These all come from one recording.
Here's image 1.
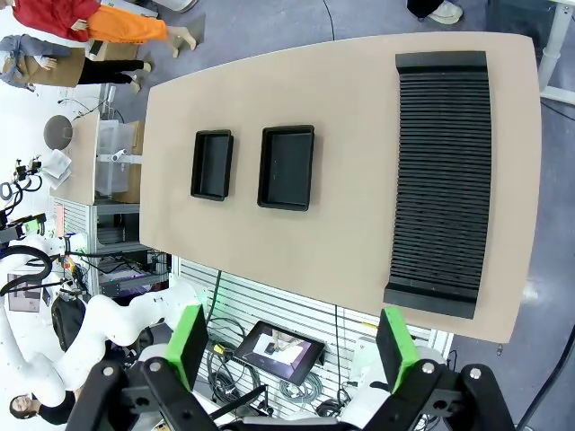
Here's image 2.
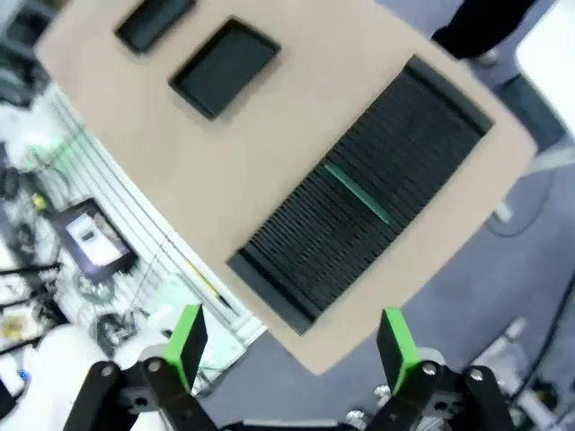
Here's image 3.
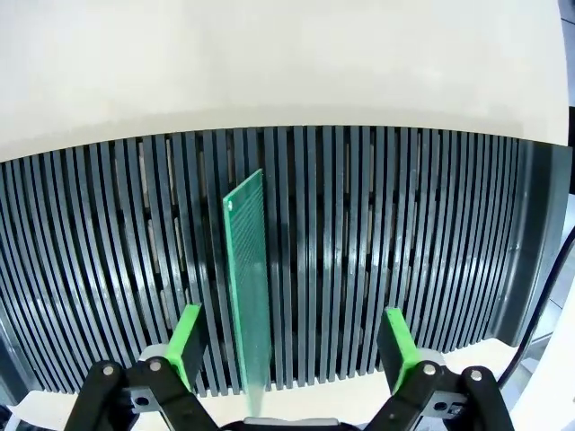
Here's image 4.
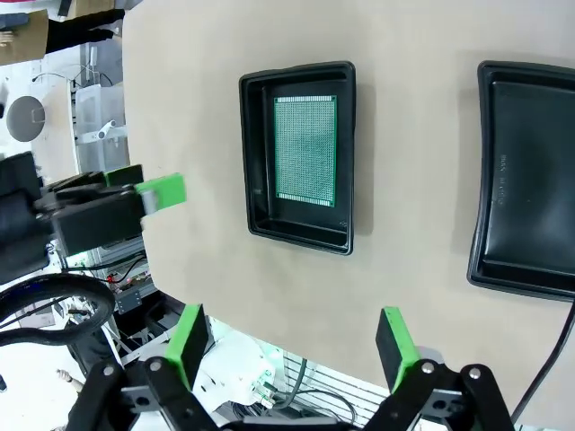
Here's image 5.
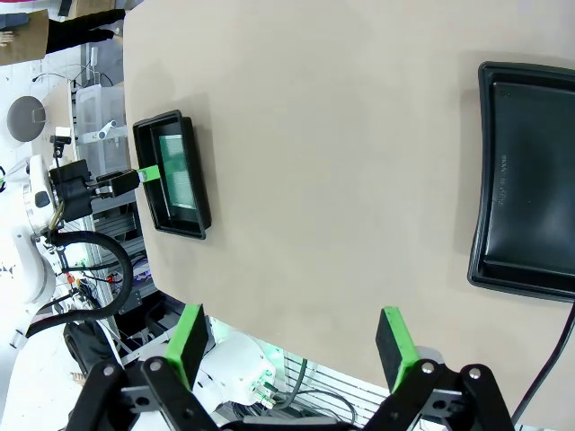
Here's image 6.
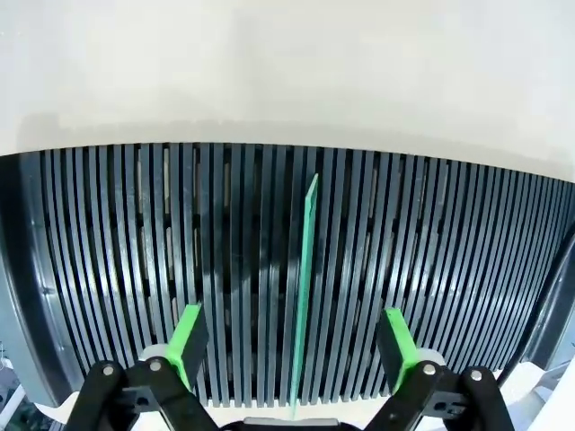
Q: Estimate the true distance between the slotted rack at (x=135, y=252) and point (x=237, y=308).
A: 6.7 centimetres
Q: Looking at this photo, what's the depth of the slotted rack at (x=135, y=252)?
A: 16.6 centimetres
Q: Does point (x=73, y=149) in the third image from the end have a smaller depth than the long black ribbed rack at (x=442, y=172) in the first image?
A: No
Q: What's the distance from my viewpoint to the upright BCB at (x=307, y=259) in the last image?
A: 17.8 centimetres
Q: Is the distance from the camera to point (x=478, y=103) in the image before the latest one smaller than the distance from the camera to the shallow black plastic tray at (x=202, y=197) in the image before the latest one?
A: Yes
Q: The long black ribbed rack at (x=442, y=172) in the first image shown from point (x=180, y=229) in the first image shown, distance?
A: 78.0 centimetres
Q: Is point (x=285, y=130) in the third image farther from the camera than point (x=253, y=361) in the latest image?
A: No
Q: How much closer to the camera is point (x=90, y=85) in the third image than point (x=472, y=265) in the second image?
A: 119.2 centimetres
